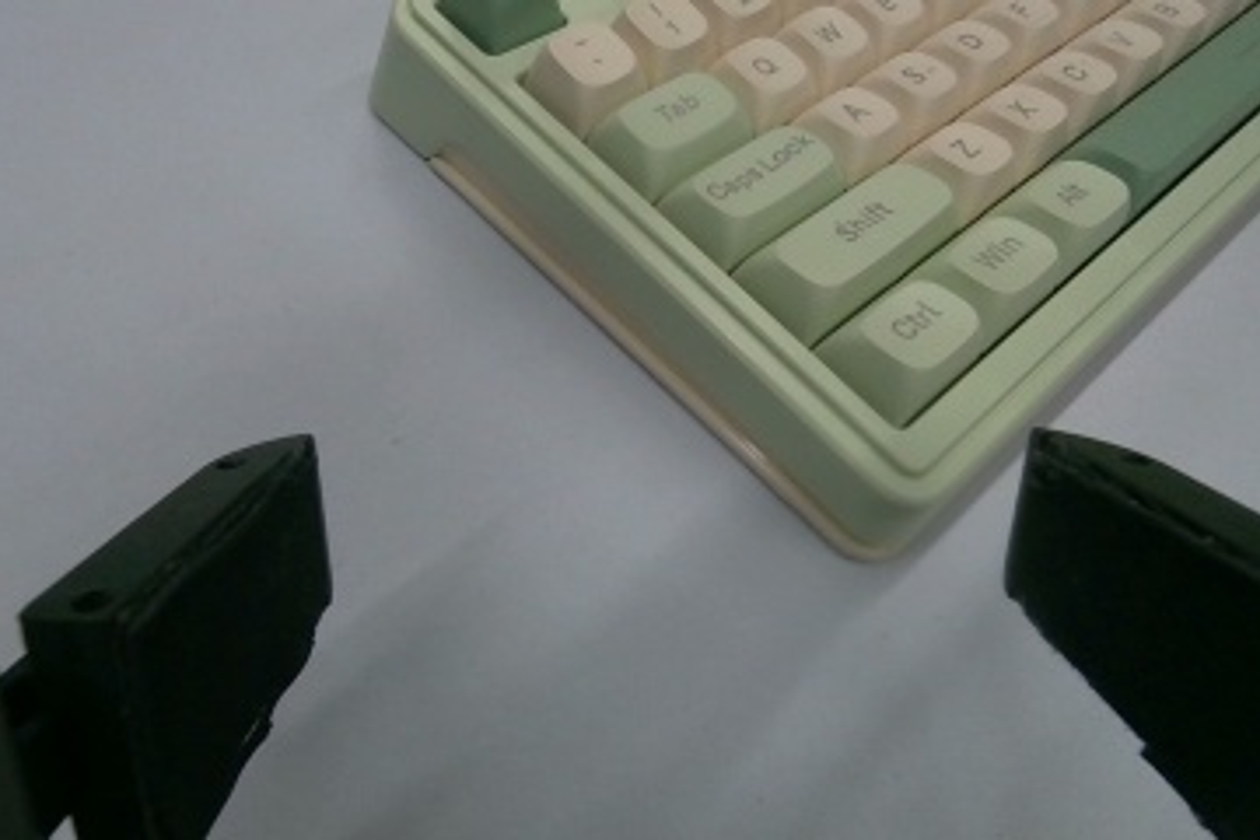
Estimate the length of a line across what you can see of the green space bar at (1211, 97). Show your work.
Actual span ≈ 1.7 cm
Endpoints: (1182, 63), (1234, 125)
Span in the image = √((1234 - 1182)² + (125 - 63)²) = 81 px
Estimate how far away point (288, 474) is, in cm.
8.0
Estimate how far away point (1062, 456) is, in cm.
8.2
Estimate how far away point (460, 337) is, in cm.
14.7
